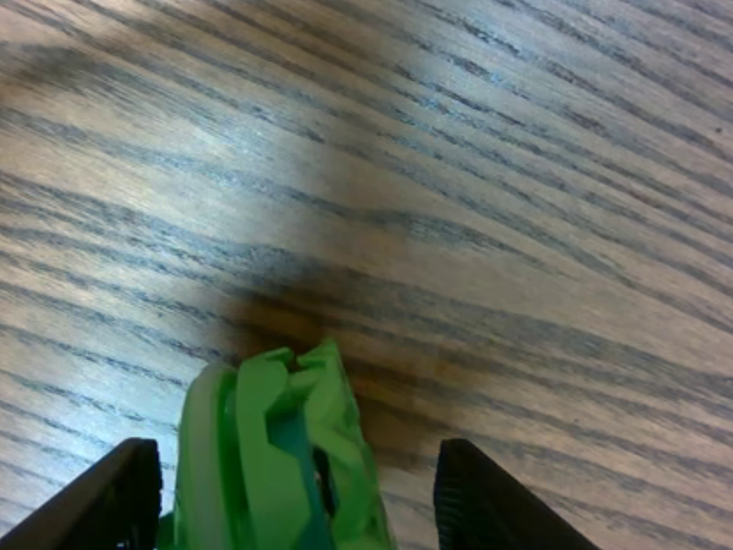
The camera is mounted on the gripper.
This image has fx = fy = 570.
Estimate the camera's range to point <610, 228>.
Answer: 10.9 centimetres.
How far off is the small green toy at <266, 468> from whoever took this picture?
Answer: 7.3 centimetres.
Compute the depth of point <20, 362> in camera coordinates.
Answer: 11.0 centimetres.
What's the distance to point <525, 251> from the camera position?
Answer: 10.9 centimetres.
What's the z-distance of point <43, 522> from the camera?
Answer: 6.1 centimetres.
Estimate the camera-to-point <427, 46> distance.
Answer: 9.9 centimetres.
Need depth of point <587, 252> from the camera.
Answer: 11.0 centimetres.
